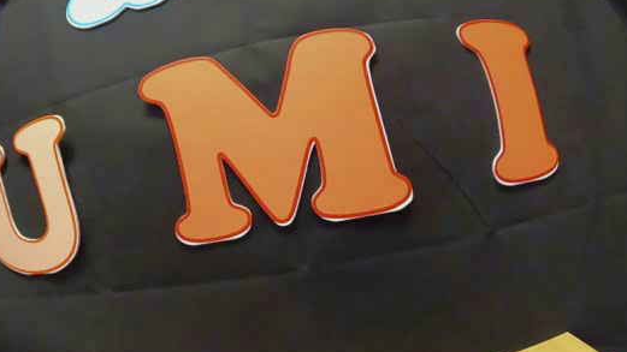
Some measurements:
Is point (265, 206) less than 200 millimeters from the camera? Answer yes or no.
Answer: No
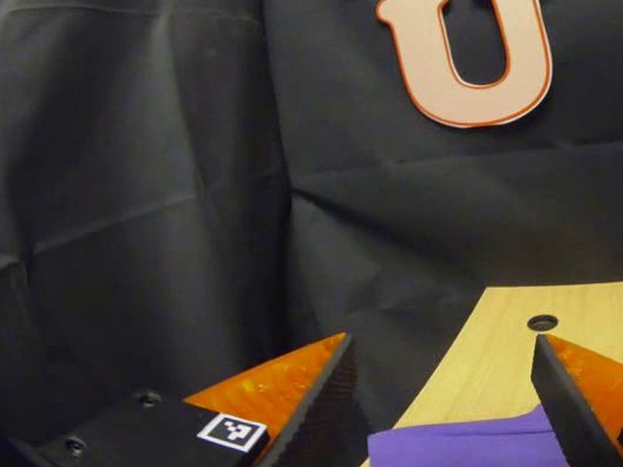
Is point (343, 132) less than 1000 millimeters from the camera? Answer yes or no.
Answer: Yes
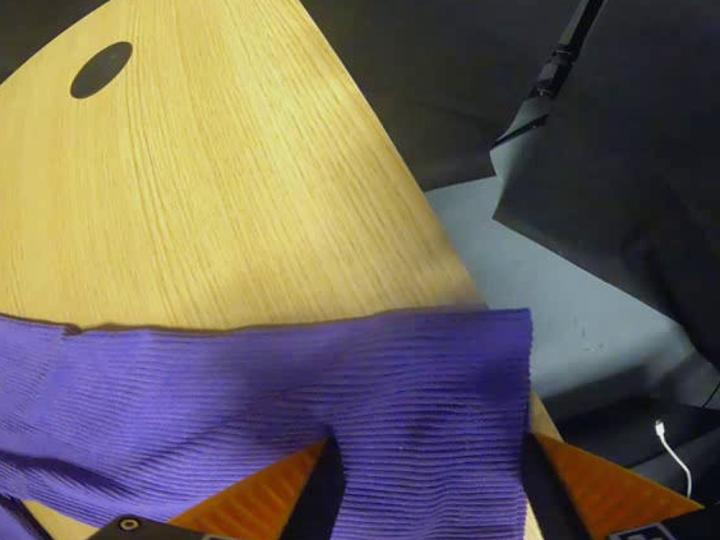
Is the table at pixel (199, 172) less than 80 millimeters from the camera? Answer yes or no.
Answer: No
